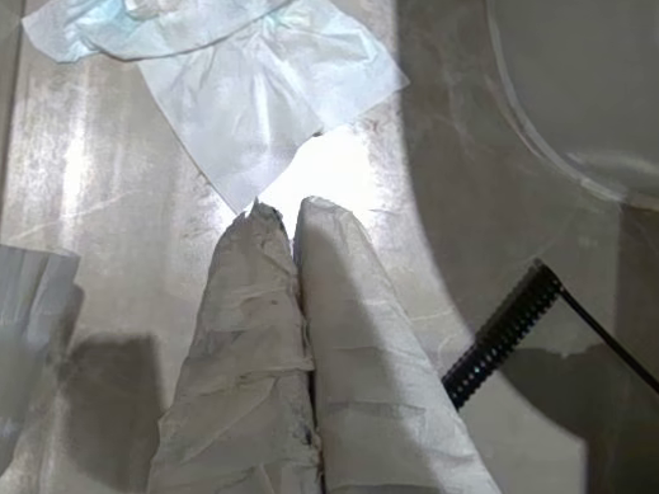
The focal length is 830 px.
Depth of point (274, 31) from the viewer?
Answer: The distance from the camera to point (274, 31) is 0.628 meters.
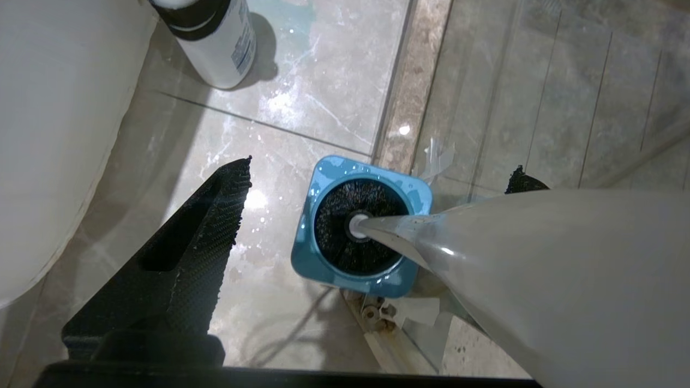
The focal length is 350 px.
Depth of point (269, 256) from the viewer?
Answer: The distance from the camera to point (269, 256) is 0.444 meters.
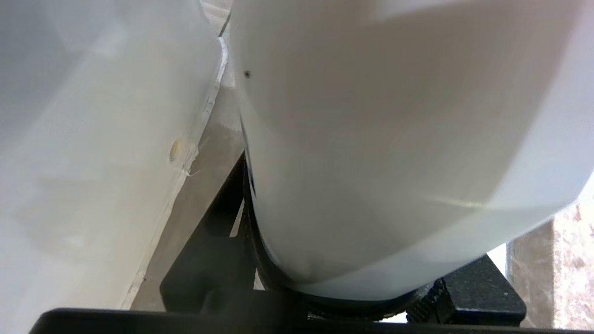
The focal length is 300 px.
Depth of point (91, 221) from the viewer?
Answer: The distance from the camera to point (91, 221) is 0.170 meters.
